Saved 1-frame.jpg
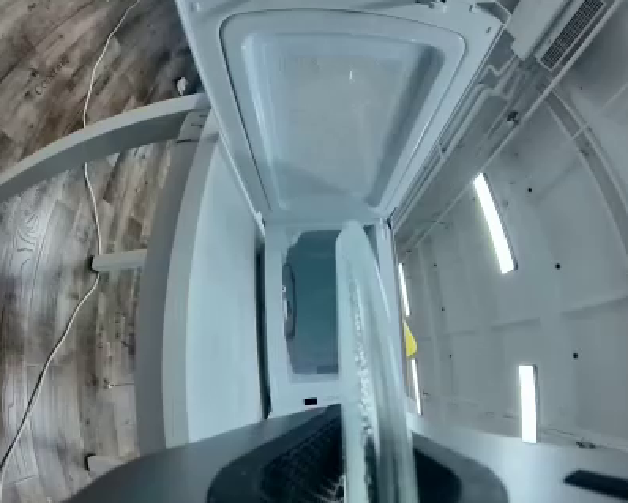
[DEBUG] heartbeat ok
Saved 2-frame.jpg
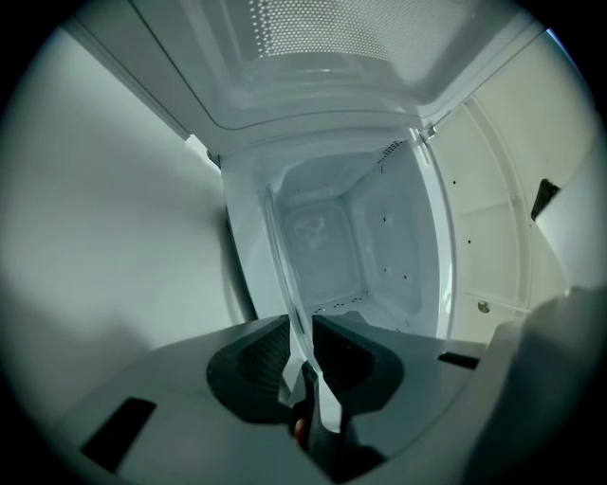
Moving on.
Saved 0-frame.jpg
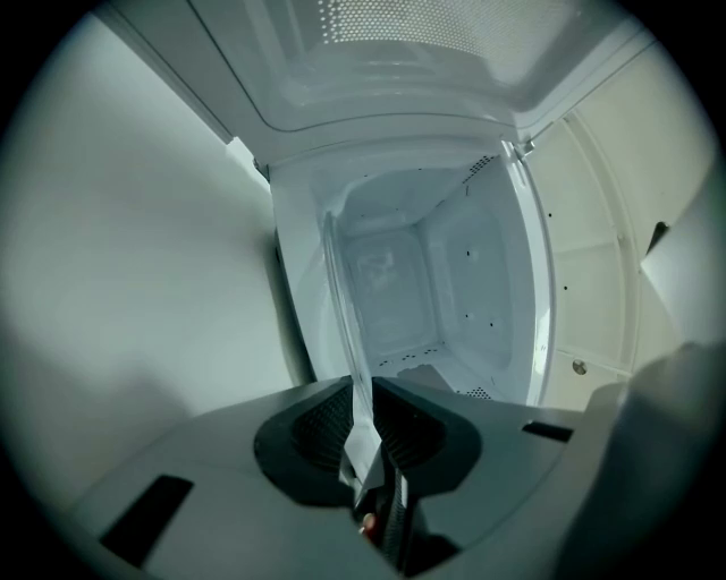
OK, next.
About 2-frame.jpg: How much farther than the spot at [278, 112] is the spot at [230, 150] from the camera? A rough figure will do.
around 3 centimeters

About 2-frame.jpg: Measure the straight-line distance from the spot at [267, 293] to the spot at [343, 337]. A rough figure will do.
around 8 centimeters

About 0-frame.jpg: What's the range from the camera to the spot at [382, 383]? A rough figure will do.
around 9 centimeters

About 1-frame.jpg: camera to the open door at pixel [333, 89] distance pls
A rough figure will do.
around 22 centimeters

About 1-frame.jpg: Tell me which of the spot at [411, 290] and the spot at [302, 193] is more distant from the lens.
the spot at [411, 290]

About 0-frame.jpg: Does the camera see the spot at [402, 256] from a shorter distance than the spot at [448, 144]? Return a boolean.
false

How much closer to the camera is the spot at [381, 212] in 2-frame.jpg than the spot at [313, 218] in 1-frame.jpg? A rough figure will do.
19 centimeters

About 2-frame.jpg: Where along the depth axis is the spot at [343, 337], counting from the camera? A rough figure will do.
around 7 centimeters

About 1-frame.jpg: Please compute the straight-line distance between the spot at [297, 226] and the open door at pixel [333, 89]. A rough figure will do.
around 26 centimeters

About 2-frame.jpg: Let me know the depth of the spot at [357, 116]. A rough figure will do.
around 9 centimeters

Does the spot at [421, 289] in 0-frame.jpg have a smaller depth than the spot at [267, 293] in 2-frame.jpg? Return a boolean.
false

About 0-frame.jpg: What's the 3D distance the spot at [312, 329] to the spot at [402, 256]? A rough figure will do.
around 30 centimeters

